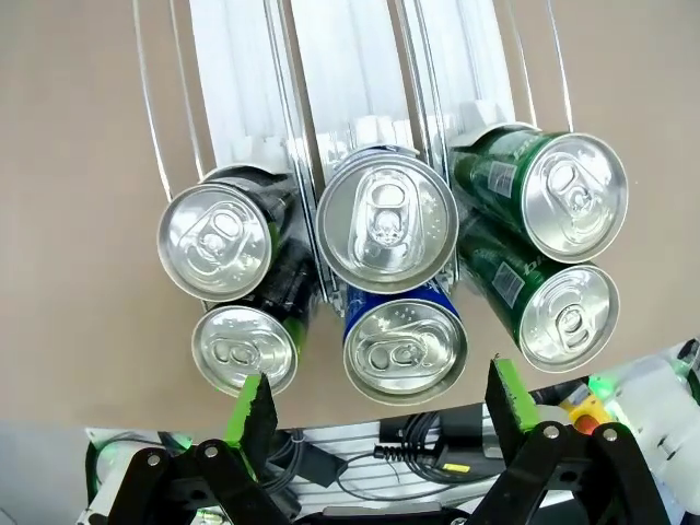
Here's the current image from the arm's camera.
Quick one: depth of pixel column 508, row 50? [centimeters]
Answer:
24 centimeters.
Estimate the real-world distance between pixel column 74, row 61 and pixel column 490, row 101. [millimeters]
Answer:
332 millimeters.
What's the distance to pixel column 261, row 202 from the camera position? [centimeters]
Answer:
16 centimeters.
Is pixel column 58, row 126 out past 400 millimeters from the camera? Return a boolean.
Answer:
False
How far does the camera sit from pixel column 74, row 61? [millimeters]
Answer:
240 millimeters.
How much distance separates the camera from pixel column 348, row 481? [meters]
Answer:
0.56 meters.
